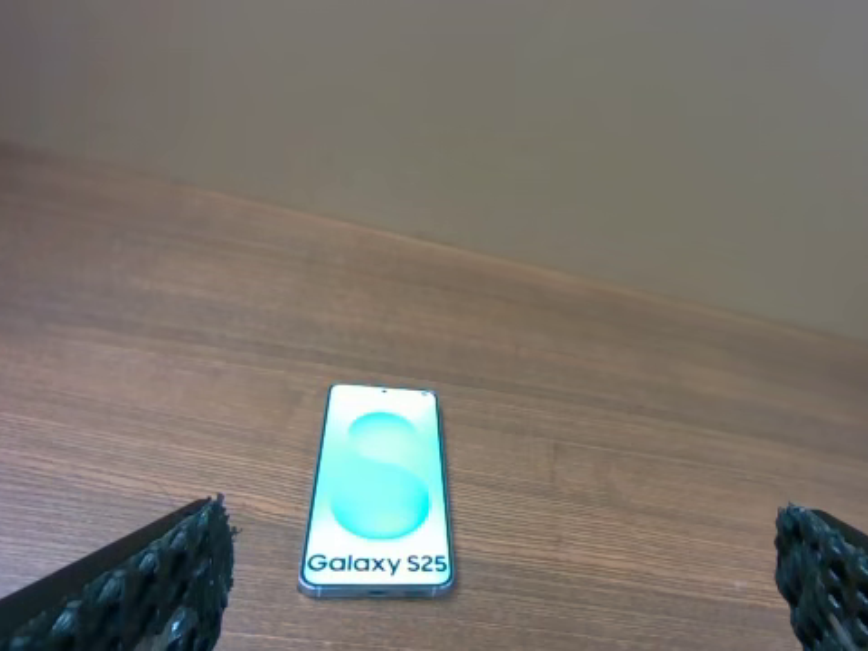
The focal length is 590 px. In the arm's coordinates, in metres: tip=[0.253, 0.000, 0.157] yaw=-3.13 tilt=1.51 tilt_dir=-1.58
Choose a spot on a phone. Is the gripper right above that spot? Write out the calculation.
Phone: at (377, 548)
Spot straight below the gripper: below the picture
Offset right in the picture ≈ -0.026 m
Offset up in the picture ≈ 0.121 m
Picture right, in the arm's axes = (cos(yaw), sin(yaw)) = (cos(-3.13), sin(-3.13)) = (-1.000, -0.012)
Picture up, in the arm's axes = (-sin(yaw), cos(yaw)) = (0.012, -1.000)
Move = offset right · picture right + offset up · picture up = -0.026 · (-1.000, -0.012) + 0.121 · (0.012, -1.000) = (0.027, -0.121) m
Target = tip + move = (0.253, 0.000) + (0.027, -0.121) = (0.280, -0.121) m
Length of the move = √(0.027² + (-0.121)²) = 0.124 m
Lined up (within 0.02 m)? 0.124 ≥ 0.02, so no
